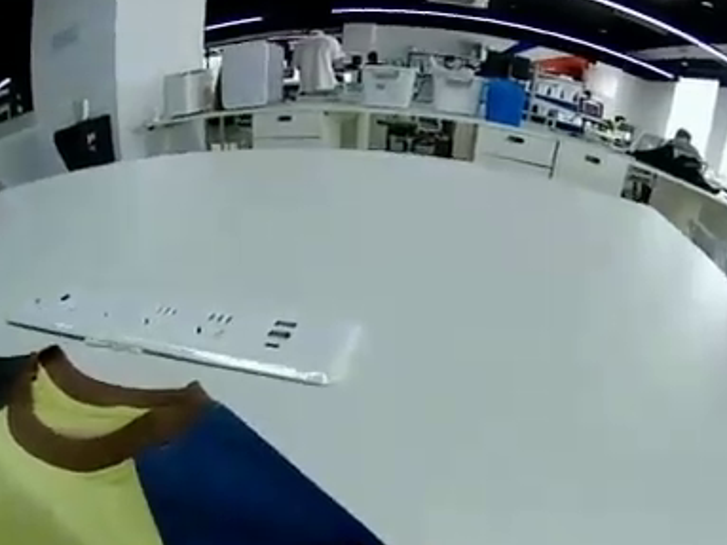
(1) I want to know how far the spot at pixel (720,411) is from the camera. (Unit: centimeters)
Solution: 16.7
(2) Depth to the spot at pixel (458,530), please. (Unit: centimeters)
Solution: 11.6
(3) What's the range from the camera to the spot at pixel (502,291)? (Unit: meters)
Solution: 0.274
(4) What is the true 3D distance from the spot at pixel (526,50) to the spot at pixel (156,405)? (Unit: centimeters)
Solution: 645.0
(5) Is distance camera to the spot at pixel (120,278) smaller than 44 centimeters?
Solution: yes
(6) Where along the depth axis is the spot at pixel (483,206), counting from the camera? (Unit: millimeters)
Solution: 460
